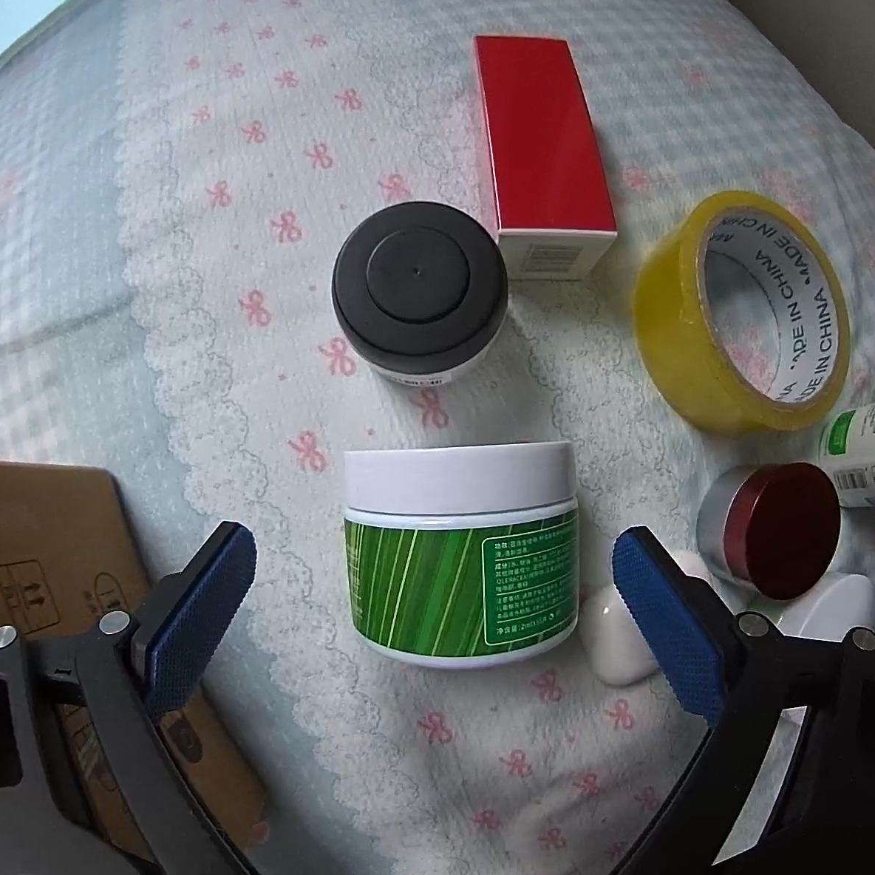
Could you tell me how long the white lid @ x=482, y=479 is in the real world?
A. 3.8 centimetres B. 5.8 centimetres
B
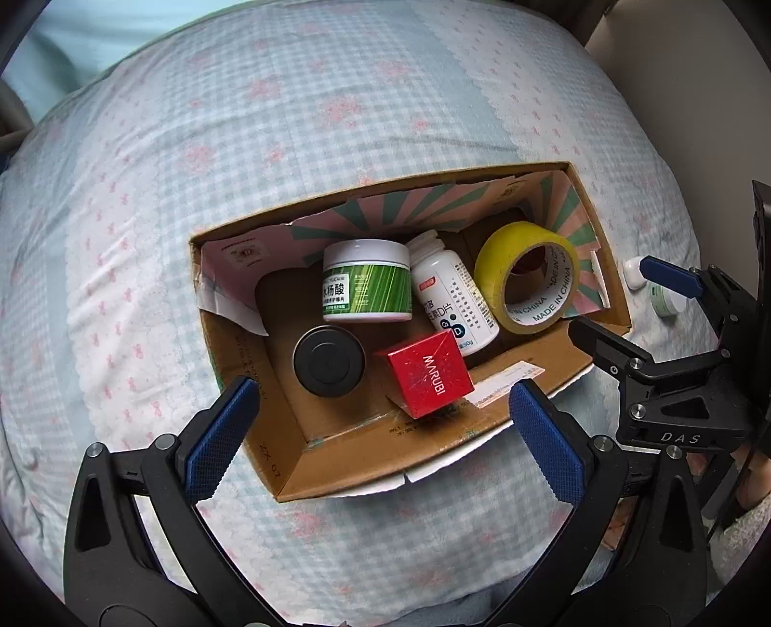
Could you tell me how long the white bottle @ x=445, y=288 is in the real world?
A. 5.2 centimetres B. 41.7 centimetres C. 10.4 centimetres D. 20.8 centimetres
C
